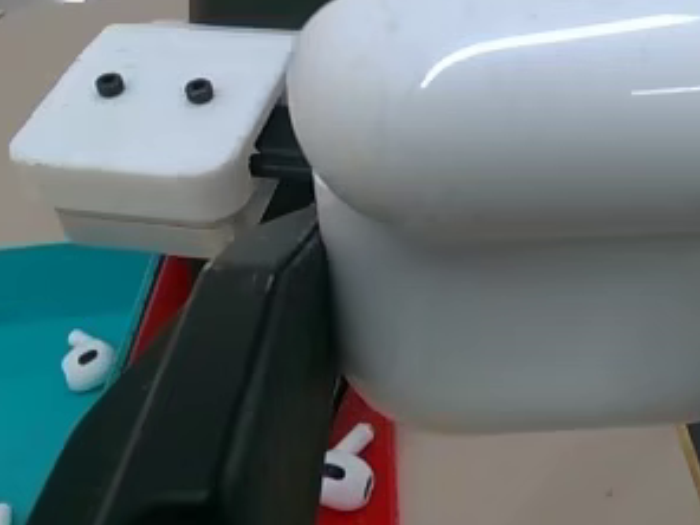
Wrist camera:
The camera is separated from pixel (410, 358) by 91 mm.
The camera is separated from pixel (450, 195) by 73 mm.
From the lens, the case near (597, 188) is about 72 mm away.
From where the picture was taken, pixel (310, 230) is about 92 mm away.
